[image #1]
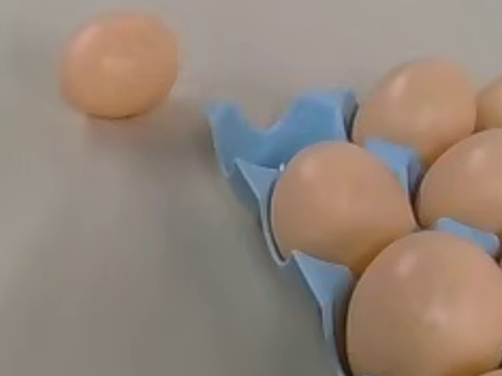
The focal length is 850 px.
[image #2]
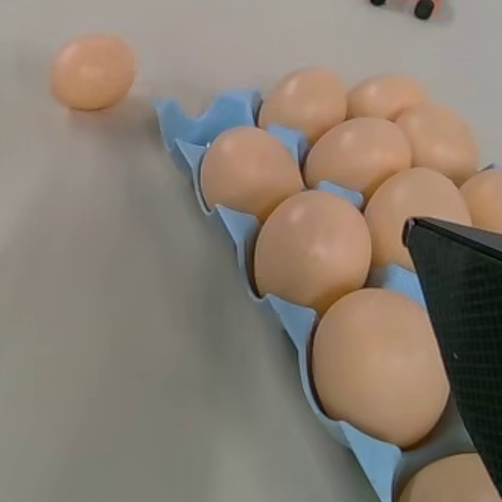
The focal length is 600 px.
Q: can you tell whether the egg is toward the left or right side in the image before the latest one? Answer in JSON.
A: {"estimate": "left"}
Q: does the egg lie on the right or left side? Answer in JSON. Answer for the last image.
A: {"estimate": "left"}
